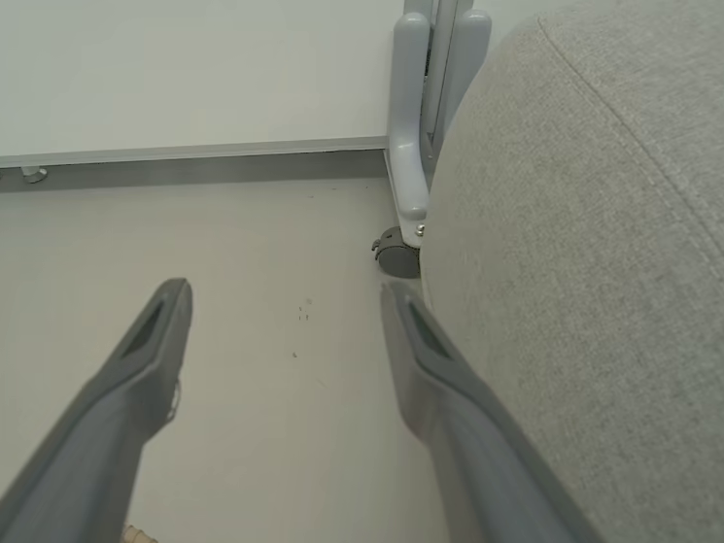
In three-dimensional space, how far apart are the spot at [694, 184] and the seat at [666, 246]? Measure in inches.
Answer: 1.0 inches.
Find which of the spot at [447, 118] and the seat at [666, 246] lies farther from the camera.
Answer: The spot at [447, 118].
distance camera the spot at [704, 100]
Measure in inches.
Answer: 8.4 inches.
Estimate, in the real 3D scene, the distance from the spot at [190, 541] to the spot at [507, 522]. Measure in inches.
Answer: 16.7 inches.
Checking: how far is the spot at [507, 522] from my camera right now? Measure in inches.
Answer: 2.5 inches.
I need to know: is the spot at [694, 184] over 3 inches from the camera? (yes/no)
Answer: Yes.
How far does the spot at [661, 317] lie from the point of view of this shot? Measure in inches.
Answer: 6.9 inches.
Distance from the spot at [447, 118] to the spot at [704, 100]? Measure in inches.
Answer: 18.7 inches.
